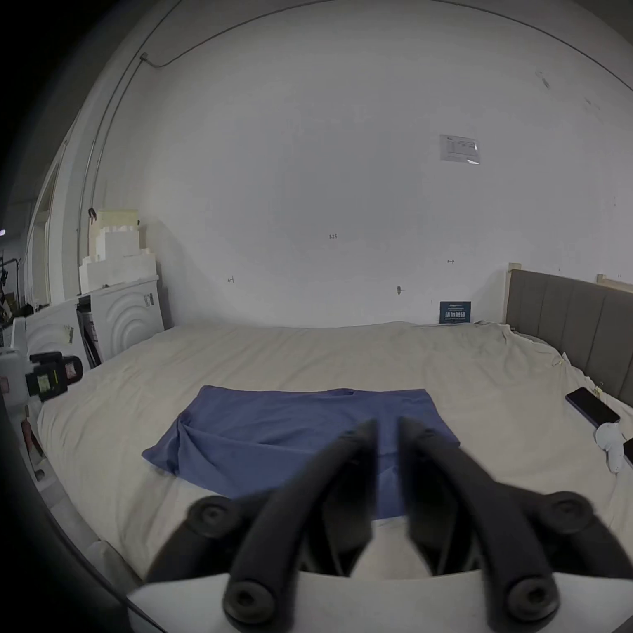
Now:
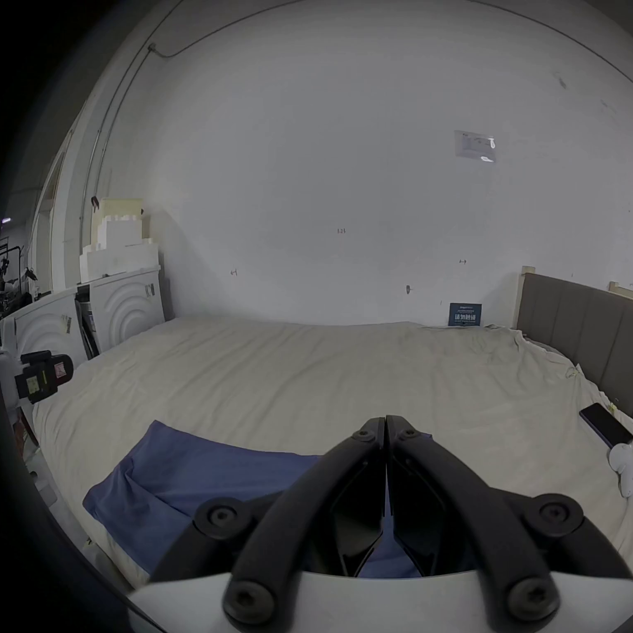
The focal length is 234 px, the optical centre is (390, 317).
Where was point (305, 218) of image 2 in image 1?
[298, 226]
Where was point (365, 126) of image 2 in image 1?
[352, 134]
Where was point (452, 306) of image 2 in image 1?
[443, 304]
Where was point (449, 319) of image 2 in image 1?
[439, 317]
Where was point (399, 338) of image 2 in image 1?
[391, 337]
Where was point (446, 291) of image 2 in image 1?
[435, 290]
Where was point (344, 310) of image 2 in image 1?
[338, 313]
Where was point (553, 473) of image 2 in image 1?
[540, 453]
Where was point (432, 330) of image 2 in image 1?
[424, 328]
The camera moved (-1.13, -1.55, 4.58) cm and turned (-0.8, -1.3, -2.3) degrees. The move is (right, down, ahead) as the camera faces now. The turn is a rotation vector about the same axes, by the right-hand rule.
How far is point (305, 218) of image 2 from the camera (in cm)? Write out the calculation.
Match in image 1: (298, 226)
Lens distortion: too large to triangulate
Depth by eye ≈ 106.2 cm
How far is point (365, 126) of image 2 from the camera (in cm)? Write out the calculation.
Match in image 1: (352, 134)
Lens distortion: too large to triangulate
Depth by eye ≈ 93.1 cm
